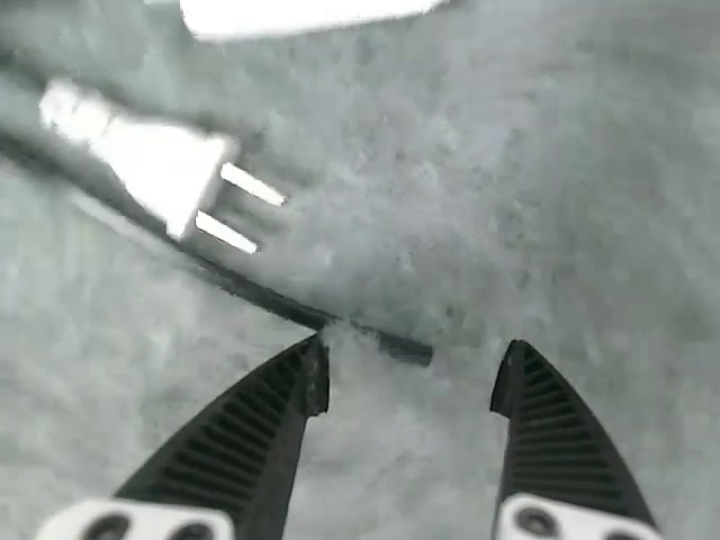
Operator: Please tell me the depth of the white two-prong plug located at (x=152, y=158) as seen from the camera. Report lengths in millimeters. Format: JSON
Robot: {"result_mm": 119}
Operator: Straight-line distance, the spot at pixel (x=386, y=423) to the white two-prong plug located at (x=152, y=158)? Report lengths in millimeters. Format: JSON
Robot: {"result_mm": 94}
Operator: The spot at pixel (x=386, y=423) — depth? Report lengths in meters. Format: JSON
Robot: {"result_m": 0.146}
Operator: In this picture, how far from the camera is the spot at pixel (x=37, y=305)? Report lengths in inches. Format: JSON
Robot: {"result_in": 5.1}
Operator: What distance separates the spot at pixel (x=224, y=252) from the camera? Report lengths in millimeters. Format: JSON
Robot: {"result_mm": 131}
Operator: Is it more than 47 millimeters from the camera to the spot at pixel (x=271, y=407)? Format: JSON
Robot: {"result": true}
